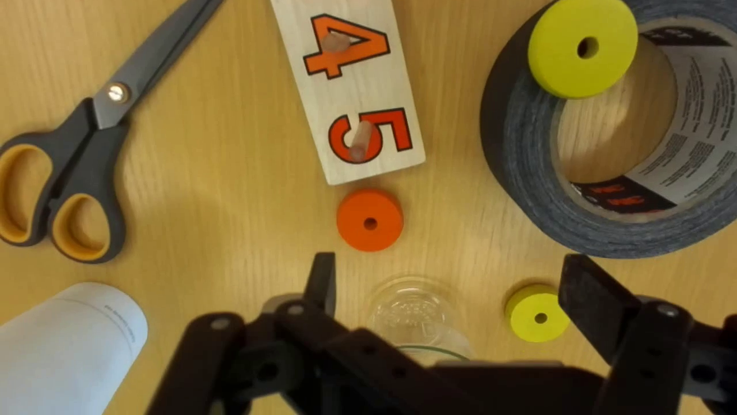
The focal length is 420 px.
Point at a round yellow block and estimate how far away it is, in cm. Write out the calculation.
Pixel: (582, 49)
Opposite edges: (528, 49), (635, 49)
Size in the image = 635 - 528 = 107 px
Actual size ≈ 3.7 cm
Distance = focal length * actual size / size in the image = 420 * 3.7 / 107 = 14.5 cm
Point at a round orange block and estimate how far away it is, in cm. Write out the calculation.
Pixel: (369, 209)
Opposite edges: (337, 220), (403, 220)
Size in the image = 403 - 337 = 66 px
Actual size ≈ 3.6 cm
Distance = focal length * actual size / size in the image = 420 * 3.6 / 66 = 22.9 cm
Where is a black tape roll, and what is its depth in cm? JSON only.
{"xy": [623, 232], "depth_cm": 18.8}
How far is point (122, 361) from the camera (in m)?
0.239
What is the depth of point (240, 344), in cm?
10.2
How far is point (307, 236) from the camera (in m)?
0.243
